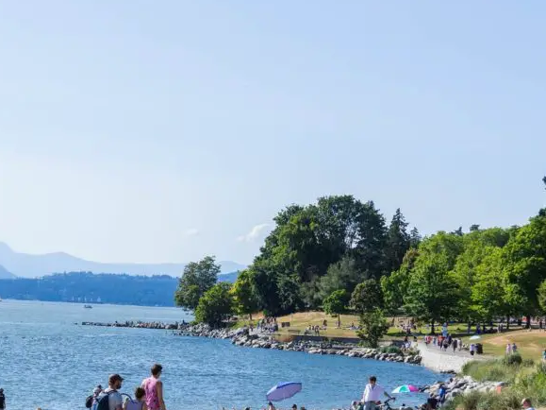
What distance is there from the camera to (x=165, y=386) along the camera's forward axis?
73.7m

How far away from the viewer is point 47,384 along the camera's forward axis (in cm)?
6997

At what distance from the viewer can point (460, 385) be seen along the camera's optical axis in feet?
229

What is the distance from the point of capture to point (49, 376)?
251ft

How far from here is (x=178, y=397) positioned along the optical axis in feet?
217

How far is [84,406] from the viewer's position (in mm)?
56933

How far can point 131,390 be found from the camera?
73394 millimetres

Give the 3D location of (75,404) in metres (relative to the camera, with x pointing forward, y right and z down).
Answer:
(57.56, -11.13, 11.30)

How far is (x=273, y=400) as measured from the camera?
156ft

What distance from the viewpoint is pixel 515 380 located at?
5696 centimetres

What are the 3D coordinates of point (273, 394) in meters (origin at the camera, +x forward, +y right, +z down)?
(47.88, -0.03, 8.73)
